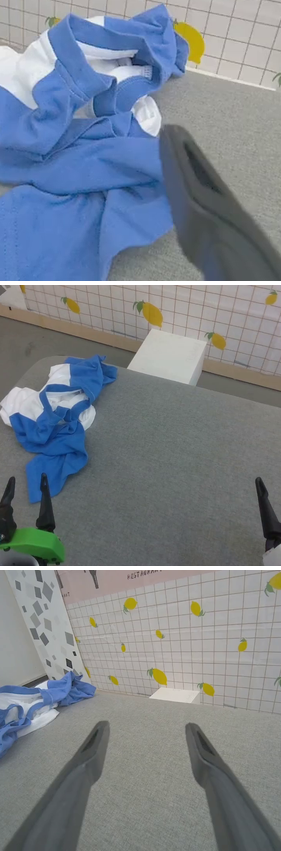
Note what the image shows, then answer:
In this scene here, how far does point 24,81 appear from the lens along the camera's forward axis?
0.322 m

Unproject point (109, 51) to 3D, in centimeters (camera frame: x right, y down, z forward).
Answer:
(-2.7, -7.7, 36.0)

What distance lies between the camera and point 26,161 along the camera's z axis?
12.10 inches

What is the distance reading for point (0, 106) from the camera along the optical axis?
30.8 cm

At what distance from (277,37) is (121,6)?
365 millimetres

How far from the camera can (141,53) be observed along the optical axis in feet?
1.238

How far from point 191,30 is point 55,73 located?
760 millimetres

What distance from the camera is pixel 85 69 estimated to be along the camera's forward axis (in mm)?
308

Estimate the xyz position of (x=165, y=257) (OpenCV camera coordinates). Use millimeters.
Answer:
(14, 71, 272)

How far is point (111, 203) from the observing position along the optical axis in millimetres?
278

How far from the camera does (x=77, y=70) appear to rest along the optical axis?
310 mm

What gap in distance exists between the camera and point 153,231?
0.887ft

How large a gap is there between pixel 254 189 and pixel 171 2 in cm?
74.8

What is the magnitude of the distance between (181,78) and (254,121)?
0.356 ft

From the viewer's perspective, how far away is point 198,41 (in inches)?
40.35

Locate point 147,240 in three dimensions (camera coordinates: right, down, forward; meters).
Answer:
(0.003, 0.060, 0.264)
